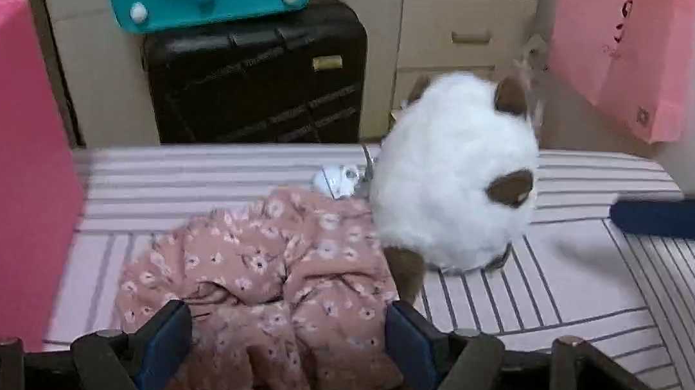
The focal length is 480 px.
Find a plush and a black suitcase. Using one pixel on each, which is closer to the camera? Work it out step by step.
Plush: pixel (458, 162), depth ≈ 16.5 cm
Black suitcase: pixel (265, 79), depth ≈ 72.7 cm
Compare the depths: 16.5 < 72.7
Answer: plush
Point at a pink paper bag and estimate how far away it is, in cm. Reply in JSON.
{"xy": [622, 43], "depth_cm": 60.8}
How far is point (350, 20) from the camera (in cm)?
72.4
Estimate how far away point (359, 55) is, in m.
0.739
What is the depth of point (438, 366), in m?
0.099
